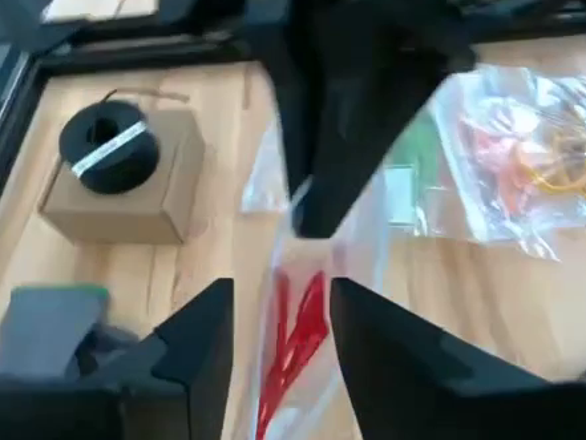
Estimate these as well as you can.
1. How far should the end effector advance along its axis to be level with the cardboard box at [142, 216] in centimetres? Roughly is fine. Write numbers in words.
Twenty centimetres.
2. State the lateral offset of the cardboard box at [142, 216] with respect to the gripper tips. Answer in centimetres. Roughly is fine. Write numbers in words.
Left nine centimetres.
